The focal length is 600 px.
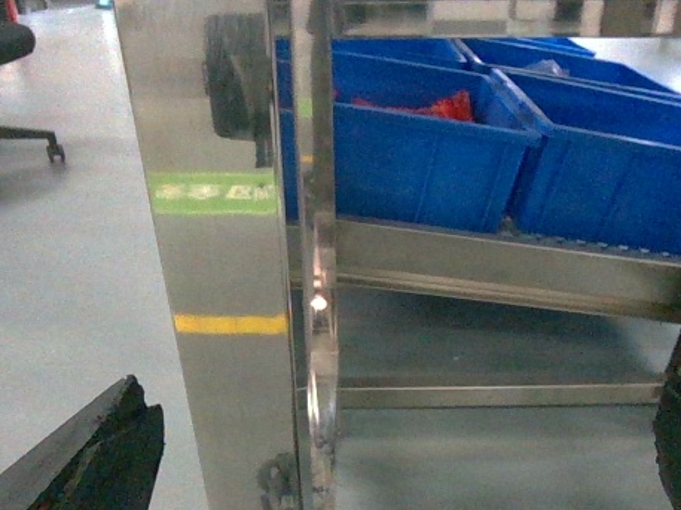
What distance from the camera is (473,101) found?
109.9 cm

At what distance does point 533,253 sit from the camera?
2.834 feet

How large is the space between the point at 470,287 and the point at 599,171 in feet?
0.825

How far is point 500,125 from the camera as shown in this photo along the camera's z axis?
0.966 m

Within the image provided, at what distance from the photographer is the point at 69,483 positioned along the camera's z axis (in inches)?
2.91

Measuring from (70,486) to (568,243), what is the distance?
89.6 cm

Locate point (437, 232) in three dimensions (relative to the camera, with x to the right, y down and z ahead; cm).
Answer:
(13.7, -3.2, 84.6)

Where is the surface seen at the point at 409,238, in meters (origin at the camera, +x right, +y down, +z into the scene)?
(0.097, -0.024, 0.848)

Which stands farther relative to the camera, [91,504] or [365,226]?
[365,226]

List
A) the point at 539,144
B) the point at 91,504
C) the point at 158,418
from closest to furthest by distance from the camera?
the point at 91,504
the point at 158,418
the point at 539,144

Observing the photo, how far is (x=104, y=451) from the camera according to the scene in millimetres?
81

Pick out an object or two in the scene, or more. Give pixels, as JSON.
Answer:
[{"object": "steel post", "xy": [228, 269]}]

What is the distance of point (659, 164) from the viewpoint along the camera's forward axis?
85.2cm

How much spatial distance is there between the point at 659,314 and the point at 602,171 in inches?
10.03

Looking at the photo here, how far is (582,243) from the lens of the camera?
35.77 inches

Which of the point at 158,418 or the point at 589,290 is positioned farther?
the point at 589,290

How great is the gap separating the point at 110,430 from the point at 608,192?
35.86 inches

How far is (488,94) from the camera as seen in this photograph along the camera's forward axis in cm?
105.2
